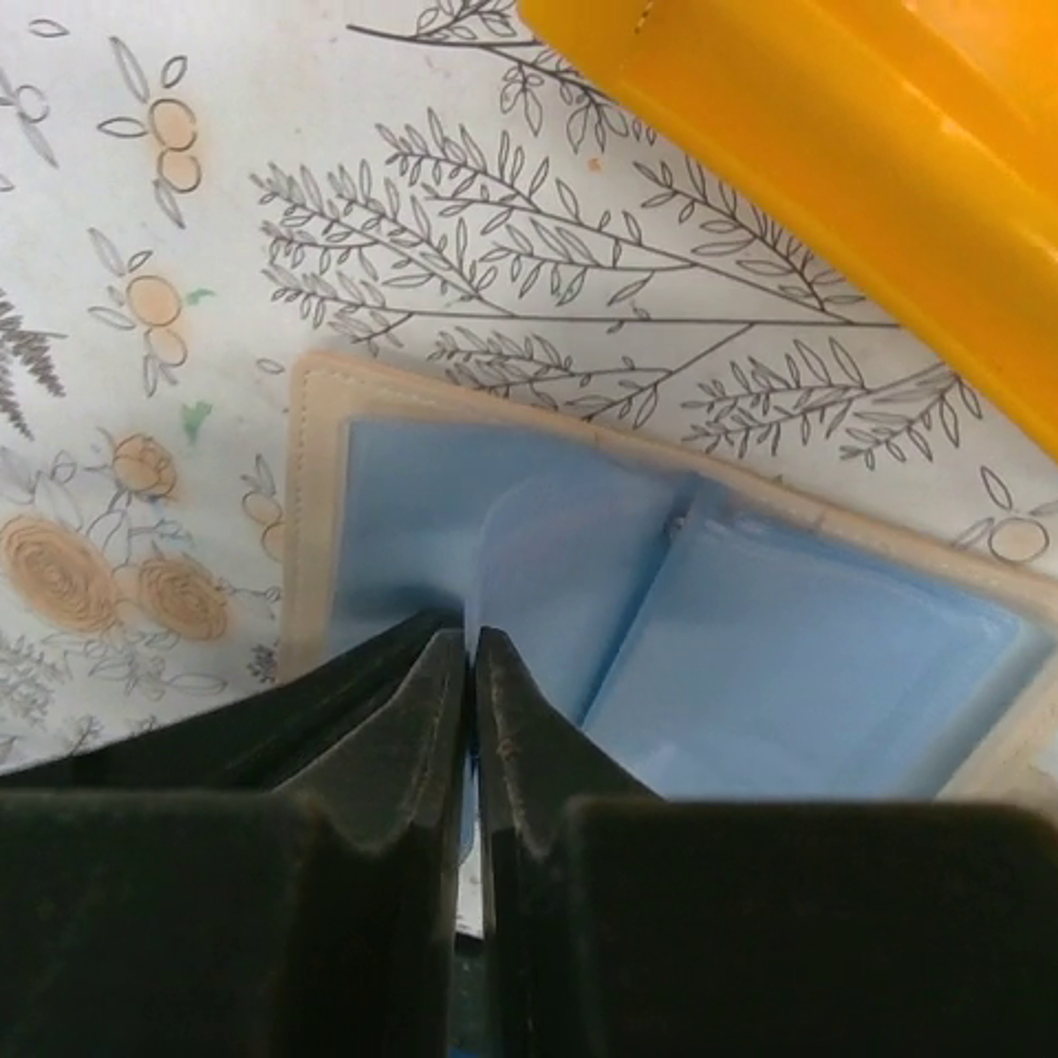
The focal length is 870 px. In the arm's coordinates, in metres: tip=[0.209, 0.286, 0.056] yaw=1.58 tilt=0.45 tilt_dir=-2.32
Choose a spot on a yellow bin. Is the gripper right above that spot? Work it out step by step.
Yellow bin: pixel (975, 155)
Where the gripper would land: (530, 546)
Offset right in the picture ~ 0.056 m
Offset up in the picture ~ 0.082 m
Picture right, in the arm's axes = (cos(yaw), sin(yaw)) = (cos(1.58), sin(1.58)) = (-0.009, 1.000)
Picture up, in the arm's axes = (-sin(yaw), cos(yaw)) = (-1.000, -0.009)
Move = offset right * picture right + offset up * picture up = 0.056 * (-0.009, 1.000) + 0.082 * (-1.000, -0.009) = (-0.083, 0.055) m
New position = tip + move = (0.209, 0.286) + (-0.083, 0.055) = (0.126, 0.341) m
Distance to move = sqrt((-0.083)**2 + 0.055**2) = 0.100 m
Lined up (within 0.02 m)? 0.100 >= 0.02, so no
